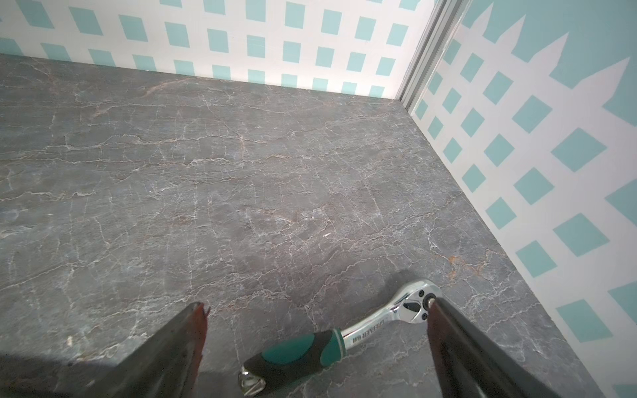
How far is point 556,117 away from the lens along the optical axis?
0.25 metres

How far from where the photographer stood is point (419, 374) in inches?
6.18

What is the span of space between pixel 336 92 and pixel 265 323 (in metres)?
0.42

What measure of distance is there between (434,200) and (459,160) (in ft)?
0.46

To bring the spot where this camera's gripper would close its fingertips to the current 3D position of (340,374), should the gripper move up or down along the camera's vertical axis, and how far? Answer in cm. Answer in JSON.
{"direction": "down", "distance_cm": 6.2}

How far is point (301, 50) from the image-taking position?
398 mm

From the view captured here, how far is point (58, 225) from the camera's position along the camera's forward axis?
0.18 metres

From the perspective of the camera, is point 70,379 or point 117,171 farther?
point 117,171

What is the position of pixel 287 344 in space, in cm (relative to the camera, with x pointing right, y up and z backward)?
(-1.6, -8.8, -14.0)

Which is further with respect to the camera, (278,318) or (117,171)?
(117,171)

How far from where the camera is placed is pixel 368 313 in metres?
0.18

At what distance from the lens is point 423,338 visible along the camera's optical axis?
0.565 ft

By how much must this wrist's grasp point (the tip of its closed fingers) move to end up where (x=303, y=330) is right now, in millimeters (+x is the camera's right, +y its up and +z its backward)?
(-8, -43, -67)

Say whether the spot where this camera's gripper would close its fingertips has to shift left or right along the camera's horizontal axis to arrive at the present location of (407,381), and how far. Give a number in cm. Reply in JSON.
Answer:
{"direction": "right", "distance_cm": 6.4}

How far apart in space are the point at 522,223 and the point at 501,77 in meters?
0.19

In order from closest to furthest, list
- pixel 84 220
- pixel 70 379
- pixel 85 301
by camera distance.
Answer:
pixel 70 379, pixel 85 301, pixel 84 220

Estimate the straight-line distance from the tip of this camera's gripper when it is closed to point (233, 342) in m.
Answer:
0.09

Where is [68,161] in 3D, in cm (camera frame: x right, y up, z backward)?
(-23.7, 2.8, -21.6)

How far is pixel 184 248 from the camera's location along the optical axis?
0.602ft

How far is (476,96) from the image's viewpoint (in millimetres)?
341

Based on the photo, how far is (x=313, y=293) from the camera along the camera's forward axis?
0.18 metres

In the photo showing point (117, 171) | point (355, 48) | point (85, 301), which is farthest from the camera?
point (355, 48)

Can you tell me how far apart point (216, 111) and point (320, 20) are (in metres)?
0.23

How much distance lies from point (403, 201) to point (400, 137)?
13.5 cm

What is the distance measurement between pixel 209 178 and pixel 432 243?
9.63 inches

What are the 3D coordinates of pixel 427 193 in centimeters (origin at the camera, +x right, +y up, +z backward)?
(14.8, 0.0, -28.9)

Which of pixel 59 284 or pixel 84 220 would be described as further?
pixel 84 220
